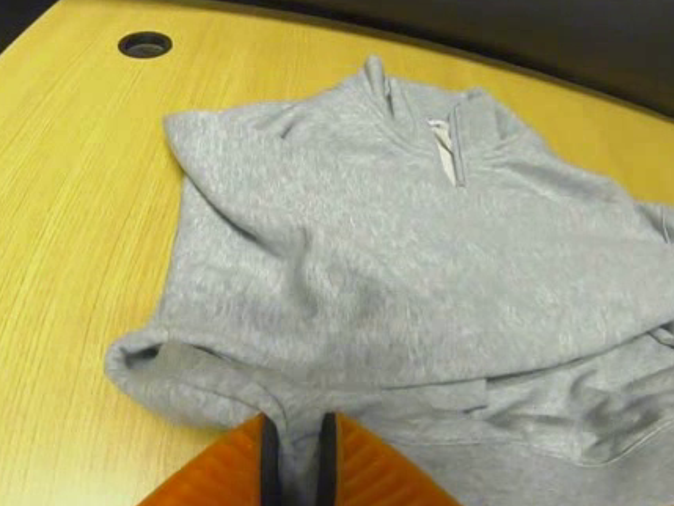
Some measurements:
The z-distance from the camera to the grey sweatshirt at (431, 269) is 0.298 m.
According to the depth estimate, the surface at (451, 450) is 0.224 m from the camera.
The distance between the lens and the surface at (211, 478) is 0.109 m.
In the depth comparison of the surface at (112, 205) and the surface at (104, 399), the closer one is the surface at (104, 399).
